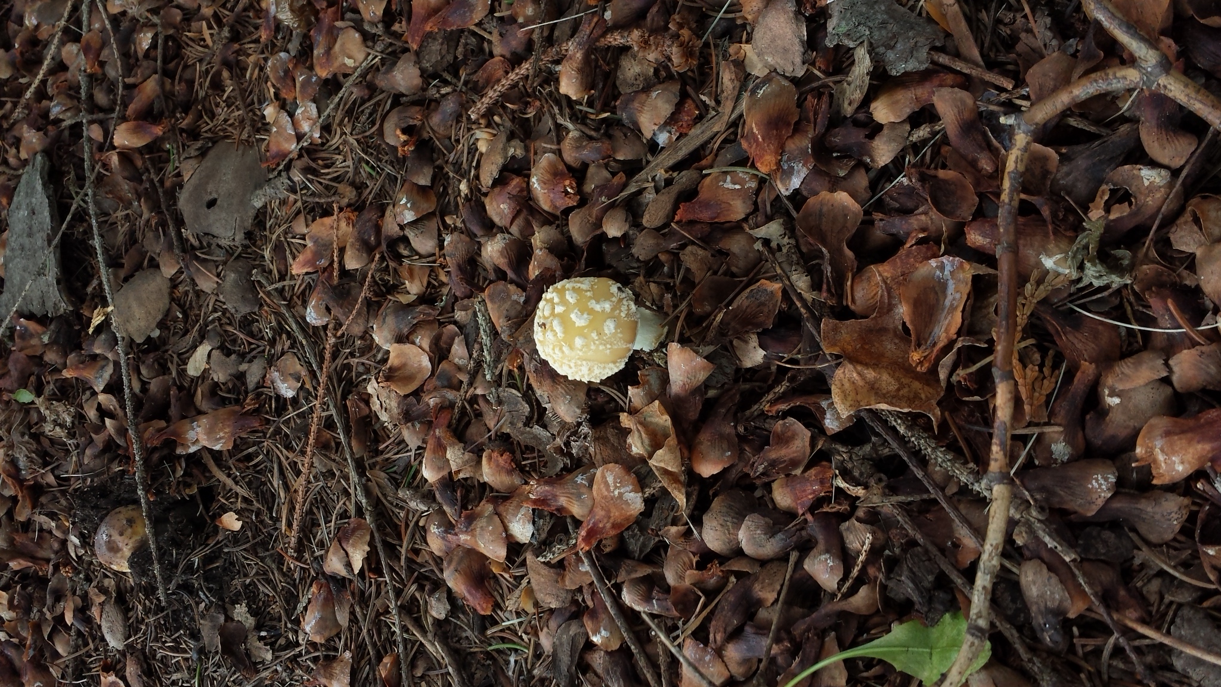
the bare twig at pixel [971, 70] span across (cm): 0.3
approx. length of the dried seed pod at pixel [1146, 513] (cm): 2.6
width of the mushroom at pixel [591, 328] (cm): 2.9
true width of the curled dry leaf at pixel [878, 365] (cm): 2.5
